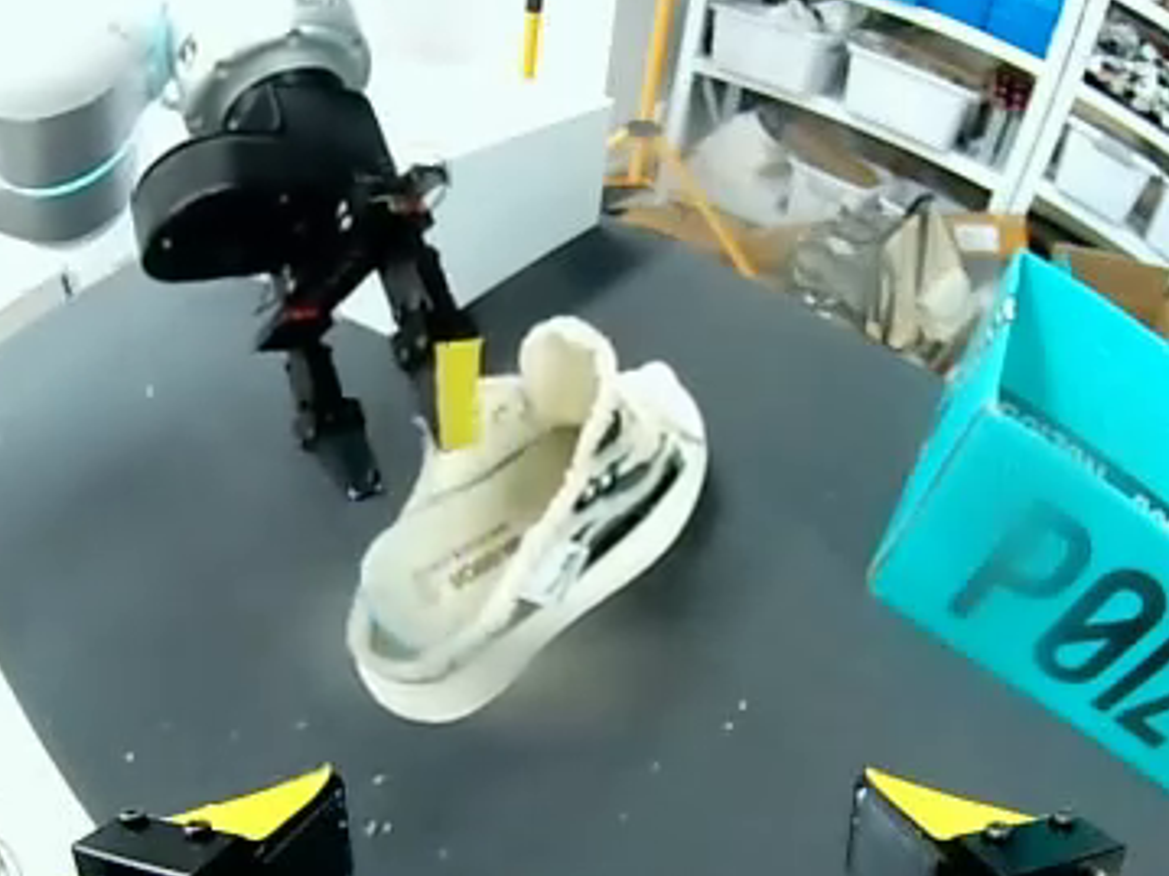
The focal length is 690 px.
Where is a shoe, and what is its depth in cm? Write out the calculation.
Location: (460, 545)
Edges: (430, 448), (597, 604)
Size in pixels = sqrt((597 - 430)**2 + (604 - 448)**2) = 229 px
Actual size ~ 11.7 cm
Distance from the camera = focal length * actual size / size in pixels = 690 * 11.7 / 229 = 35.3 cm
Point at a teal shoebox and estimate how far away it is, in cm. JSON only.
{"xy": [1105, 535], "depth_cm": 27.8}
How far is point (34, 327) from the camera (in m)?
0.49
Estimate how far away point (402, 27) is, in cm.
146.3
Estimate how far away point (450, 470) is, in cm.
33.5
